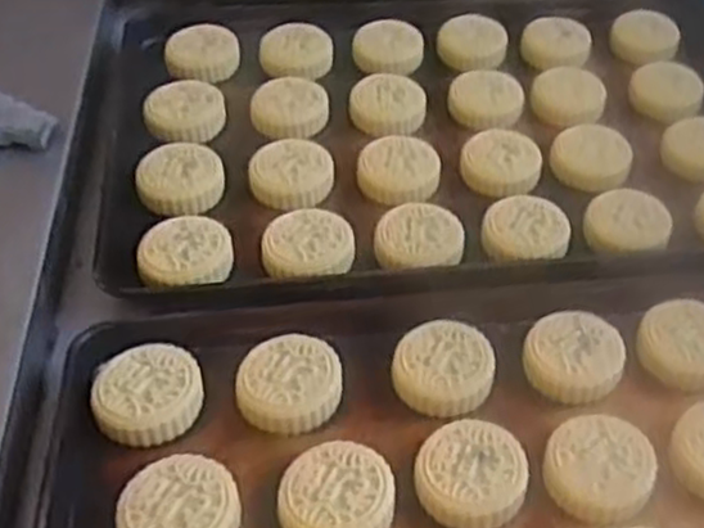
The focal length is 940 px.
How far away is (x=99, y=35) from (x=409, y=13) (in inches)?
12.69

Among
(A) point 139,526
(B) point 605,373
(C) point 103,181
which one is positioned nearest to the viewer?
(A) point 139,526

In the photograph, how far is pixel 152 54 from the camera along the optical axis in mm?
948

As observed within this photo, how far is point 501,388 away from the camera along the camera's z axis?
2.191 ft

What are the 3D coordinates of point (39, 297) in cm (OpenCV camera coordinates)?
(-22.6, 2.4, 70.7)

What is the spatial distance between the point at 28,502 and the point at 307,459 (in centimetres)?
18.1

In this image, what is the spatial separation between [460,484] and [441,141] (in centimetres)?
39.3

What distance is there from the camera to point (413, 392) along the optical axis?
65.3 cm

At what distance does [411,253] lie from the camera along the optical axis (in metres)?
0.748

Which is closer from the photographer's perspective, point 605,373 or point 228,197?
point 605,373

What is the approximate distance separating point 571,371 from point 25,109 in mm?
504

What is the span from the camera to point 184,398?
2.143 ft

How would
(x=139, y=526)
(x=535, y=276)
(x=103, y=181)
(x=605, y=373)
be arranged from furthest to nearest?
(x=103, y=181), (x=535, y=276), (x=605, y=373), (x=139, y=526)

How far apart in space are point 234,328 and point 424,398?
154 mm

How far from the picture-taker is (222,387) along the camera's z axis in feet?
2.238

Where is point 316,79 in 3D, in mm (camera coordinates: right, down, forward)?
(-35, -184, 938)

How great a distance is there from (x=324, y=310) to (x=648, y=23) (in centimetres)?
50.5

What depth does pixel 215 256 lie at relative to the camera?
0.743m

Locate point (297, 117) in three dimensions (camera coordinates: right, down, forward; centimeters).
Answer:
(-5.0, -13.5, 87.2)

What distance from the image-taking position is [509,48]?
0.968 m

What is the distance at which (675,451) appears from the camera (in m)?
0.615

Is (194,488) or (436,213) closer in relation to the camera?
(194,488)

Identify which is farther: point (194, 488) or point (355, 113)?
point (355, 113)
